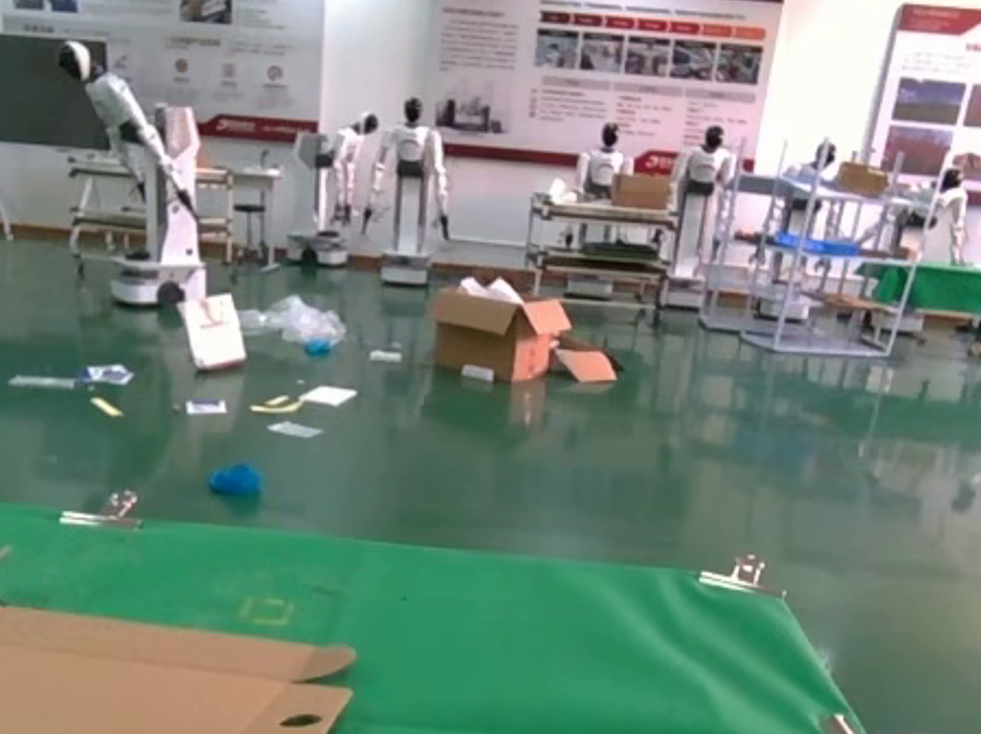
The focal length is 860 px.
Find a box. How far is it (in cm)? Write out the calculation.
Position in the image: (490, 335)
Endpoints: (437, 330), (552, 343)
Apparent size = √((552 − 437)² + (343 − 330)²) = 116 px
Real size ≈ 60.7 cm
Distance from the camera = focal length × real size ÷ apparent size = 860 × 60.7 ÷ 116 = 450.0 cm
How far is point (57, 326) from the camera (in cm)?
460.5
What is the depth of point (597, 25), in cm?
608.4
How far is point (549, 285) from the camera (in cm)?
647.2
